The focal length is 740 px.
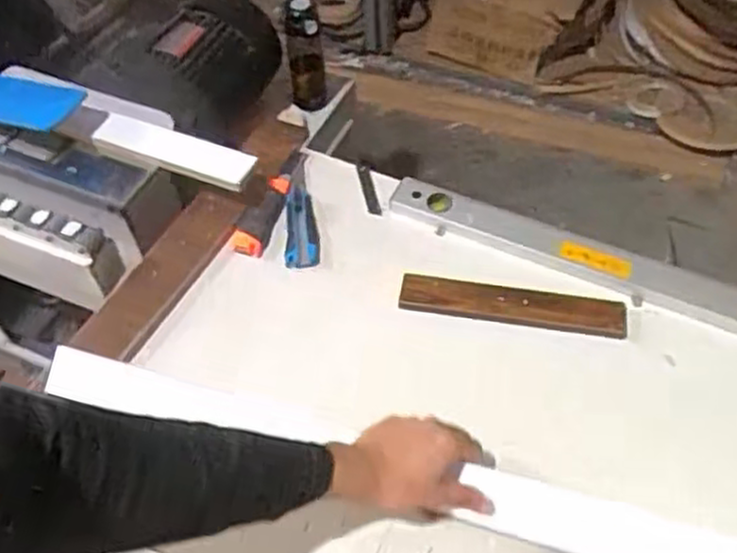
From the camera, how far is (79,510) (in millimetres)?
527

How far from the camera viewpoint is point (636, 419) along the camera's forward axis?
85.3cm

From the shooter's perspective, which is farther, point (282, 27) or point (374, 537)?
point (282, 27)

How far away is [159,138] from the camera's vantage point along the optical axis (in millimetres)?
1000

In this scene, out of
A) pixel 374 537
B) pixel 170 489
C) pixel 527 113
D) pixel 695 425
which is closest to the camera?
pixel 170 489

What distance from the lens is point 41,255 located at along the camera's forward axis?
96.0cm

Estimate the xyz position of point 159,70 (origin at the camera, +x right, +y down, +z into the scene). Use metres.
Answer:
(-0.344, -0.342, 1.232)

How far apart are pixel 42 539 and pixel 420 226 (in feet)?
1.987

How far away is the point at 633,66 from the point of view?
8.011ft

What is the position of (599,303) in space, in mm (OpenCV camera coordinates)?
(273, 31, 867)

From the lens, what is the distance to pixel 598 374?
2.824 ft

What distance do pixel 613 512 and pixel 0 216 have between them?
790 millimetres

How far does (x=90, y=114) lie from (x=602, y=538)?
0.810 m

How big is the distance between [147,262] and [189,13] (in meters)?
0.600

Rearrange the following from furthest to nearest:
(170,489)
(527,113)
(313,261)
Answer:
(527,113) > (313,261) > (170,489)

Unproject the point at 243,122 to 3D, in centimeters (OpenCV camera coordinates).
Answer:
(-18.9, -23.8, 113.9)

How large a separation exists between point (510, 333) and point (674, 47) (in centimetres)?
196.2

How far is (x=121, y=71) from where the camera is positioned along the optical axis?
1.206 m

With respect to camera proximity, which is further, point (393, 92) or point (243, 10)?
point (393, 92)

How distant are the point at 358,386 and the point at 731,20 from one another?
2.061 metres

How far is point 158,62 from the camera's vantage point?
1242mm

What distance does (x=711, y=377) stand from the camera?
844mm
